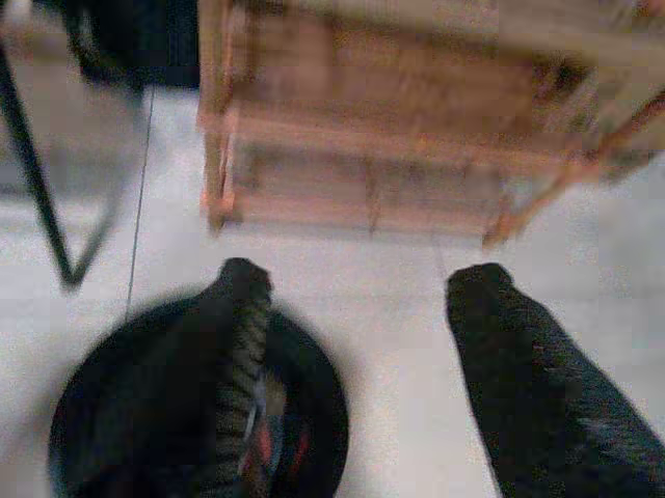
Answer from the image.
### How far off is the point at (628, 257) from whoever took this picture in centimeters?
Looks like 89.4 cm.

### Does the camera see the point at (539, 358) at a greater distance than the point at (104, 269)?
no

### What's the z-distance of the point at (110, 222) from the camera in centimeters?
About 67.5 cm.

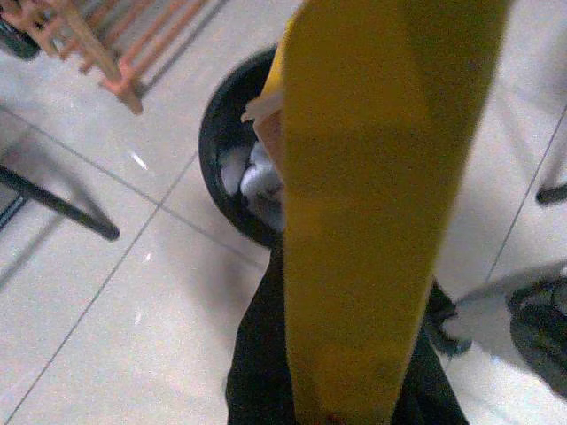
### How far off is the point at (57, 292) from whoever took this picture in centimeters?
Looks like 56.9 cm.

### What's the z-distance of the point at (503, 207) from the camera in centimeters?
About 62.7 cm.

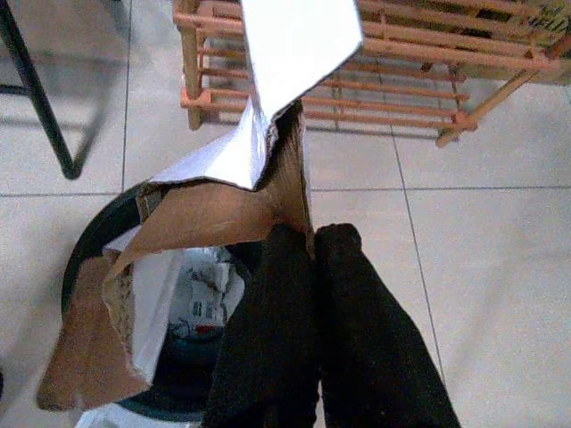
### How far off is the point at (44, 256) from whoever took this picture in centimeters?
Looks like 56.3 cm.

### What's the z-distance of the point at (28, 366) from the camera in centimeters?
About 51.5 cm.

